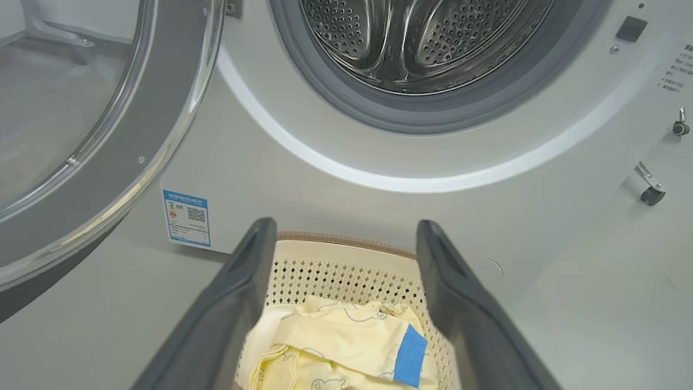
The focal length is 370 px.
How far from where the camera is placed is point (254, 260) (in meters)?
0.090

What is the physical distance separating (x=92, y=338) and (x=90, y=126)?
1.165 ft

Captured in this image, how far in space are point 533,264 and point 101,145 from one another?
0.541 metres

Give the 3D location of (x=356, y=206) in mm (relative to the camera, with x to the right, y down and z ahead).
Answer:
(13, 15, 493)

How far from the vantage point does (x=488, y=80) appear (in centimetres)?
40.6

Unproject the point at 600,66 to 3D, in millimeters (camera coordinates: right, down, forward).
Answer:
(257, -130, 366)

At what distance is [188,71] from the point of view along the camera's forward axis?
25.3 centimetres

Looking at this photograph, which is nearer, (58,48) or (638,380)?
(58,48)

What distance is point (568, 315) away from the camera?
0.658 meters

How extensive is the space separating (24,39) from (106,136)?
0.264 feet

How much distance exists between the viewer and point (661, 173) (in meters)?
1.201

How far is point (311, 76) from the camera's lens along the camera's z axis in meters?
0.397

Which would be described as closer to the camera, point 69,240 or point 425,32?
point 69,240

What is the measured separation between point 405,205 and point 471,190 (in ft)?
0.278

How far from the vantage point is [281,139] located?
1.447 feet

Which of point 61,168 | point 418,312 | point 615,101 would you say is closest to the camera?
point 61,168

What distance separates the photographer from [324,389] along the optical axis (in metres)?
0.400

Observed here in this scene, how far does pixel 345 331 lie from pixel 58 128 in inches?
14.06

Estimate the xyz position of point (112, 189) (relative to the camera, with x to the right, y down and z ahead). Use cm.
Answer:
(-14.5, -0.4, 22.4)

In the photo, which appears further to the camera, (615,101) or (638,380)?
(638,380)

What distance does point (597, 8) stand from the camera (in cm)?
33.1

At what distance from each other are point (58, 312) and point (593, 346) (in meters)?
0.813

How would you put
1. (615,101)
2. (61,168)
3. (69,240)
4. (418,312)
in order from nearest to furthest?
(69,240) < (61,168) < (615,101) < (418,312)
